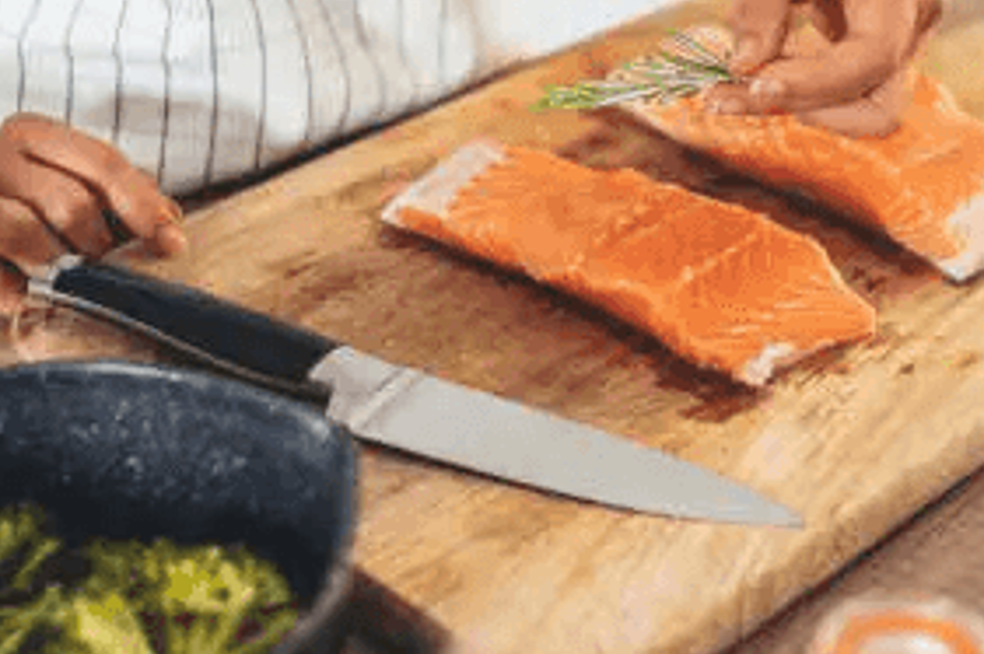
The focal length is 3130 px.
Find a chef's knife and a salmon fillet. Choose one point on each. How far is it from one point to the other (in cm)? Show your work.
Chef's knife: pixel (404, 403), depth ≈ 95.3 cm
Salmon fillet: pixel (642, 257), depth ≈ 102.1 cm
Difference in the image plane ≈ 8.5 cm
Depth difference = 102.1 - 95.3 = 6.8 cm
Total distance = √(difference in the image plane² + depth difference²) = √(8.5² + 6.8²) = 10.9 cm
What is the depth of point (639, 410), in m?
0.987
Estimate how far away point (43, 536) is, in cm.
84.8
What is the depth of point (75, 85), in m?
1.163
